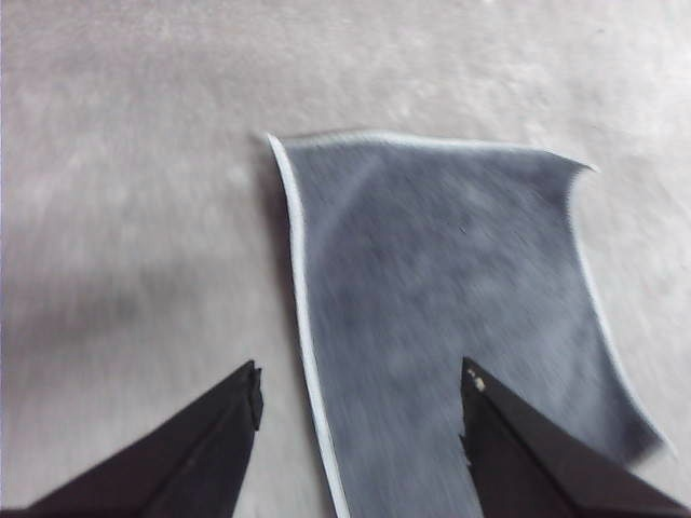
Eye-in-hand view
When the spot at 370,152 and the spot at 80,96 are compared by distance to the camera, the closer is the spot at 80,96.
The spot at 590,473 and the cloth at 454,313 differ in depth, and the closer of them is the spot at 590,473.
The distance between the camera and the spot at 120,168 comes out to 192 mm.
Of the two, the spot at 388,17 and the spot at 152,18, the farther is the spot at 388,17.
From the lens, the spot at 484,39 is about 370 mm away.
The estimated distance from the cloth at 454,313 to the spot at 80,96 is 206 mm.
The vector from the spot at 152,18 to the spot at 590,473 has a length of 233 mm.
